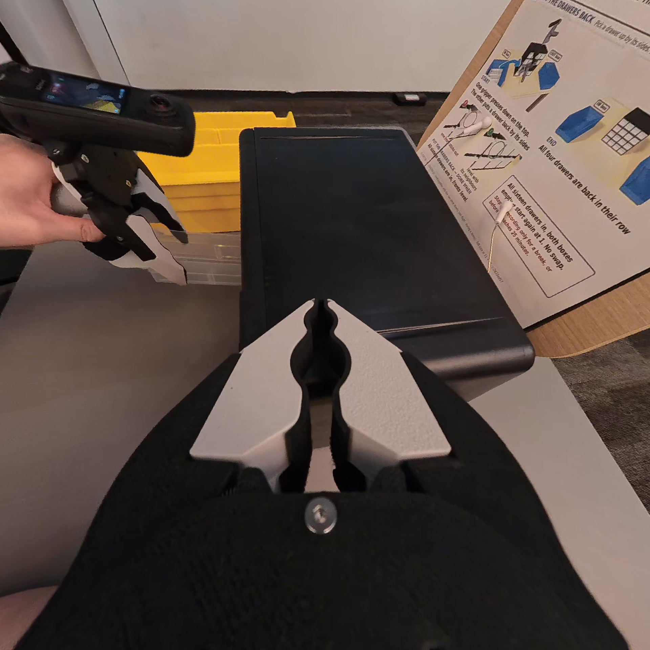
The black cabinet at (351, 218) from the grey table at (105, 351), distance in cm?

36.4

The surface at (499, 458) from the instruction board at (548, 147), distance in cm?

29.9

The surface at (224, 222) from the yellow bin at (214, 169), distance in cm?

18.8

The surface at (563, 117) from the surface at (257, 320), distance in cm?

30.4

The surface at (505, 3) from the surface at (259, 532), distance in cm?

364.8

